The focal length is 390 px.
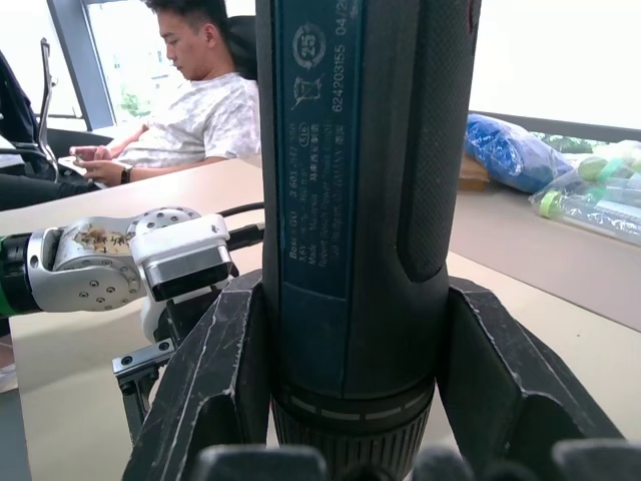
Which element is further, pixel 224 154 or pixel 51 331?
pixel 224 154

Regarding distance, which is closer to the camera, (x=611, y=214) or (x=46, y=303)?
(x=46, y=303)

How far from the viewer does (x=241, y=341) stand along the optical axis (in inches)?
2.51

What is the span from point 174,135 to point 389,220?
1.233 metres

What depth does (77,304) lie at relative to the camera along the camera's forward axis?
0.263m

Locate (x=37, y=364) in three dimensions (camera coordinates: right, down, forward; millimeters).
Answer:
(-211, 95, 289)

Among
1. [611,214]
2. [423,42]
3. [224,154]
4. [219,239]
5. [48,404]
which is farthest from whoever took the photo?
[224,154]

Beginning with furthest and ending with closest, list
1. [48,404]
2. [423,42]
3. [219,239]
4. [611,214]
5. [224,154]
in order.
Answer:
[224,154] > [611,214] > [48,404] > [219,239] > [423,42]

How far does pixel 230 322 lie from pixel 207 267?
5.07 inches

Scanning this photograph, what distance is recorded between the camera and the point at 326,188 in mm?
62

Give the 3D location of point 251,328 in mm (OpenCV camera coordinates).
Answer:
(-12, 16, 69)

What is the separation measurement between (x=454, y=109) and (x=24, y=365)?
35.0cm

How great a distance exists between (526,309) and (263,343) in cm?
32.1

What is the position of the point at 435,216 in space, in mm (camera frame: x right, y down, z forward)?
(19, -3, 64)

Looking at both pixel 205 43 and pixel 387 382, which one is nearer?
pixel 387 382

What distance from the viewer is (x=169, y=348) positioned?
0.209 metres

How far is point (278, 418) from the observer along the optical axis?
8.9cm

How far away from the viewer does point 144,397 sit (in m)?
0.197

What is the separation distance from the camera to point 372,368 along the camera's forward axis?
2.80 inches

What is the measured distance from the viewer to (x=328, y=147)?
60 millimetres

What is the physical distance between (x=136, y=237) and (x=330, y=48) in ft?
0.573

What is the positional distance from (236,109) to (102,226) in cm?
92.8

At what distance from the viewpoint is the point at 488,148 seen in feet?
1.846
